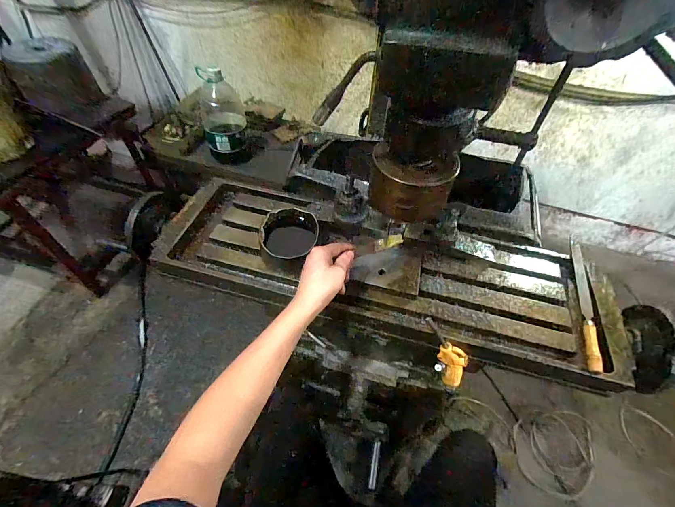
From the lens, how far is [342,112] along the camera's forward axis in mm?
1769

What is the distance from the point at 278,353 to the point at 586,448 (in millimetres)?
1439

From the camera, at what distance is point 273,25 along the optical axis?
153.5 cm

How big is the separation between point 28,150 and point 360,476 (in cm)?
138.5

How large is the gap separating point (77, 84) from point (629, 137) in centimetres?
230.3

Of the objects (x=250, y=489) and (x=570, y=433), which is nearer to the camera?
(x=250, y=489)

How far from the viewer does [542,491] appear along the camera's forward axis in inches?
43.68

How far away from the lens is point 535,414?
1217 millimetres

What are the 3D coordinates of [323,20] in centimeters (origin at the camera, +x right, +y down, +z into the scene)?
(-6.1, -104.6, 142.6)

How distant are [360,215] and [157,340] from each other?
122.2 centimetres

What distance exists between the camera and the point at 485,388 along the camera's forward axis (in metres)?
1.288

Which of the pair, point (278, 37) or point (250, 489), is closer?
point (250, 489)

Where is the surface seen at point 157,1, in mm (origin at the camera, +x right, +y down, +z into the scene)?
(-925, -1295, 1633)

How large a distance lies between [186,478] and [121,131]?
5.203ft

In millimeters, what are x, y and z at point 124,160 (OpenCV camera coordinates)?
(-1508, -660, 2248)

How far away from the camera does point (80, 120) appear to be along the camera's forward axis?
4.174ft

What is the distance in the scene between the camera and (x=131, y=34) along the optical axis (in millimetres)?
1714

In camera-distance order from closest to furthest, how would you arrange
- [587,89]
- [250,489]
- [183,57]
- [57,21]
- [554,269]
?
[250,489], [554,269], [587,89], [57,21], [183,57]

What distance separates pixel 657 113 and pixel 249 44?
1.859 m

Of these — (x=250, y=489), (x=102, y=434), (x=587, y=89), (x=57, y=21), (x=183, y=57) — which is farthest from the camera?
(x=183, y=57)

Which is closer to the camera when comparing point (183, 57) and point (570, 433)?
point (570, 433)

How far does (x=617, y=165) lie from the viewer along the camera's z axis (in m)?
1.503

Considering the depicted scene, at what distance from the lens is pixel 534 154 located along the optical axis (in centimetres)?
158.4
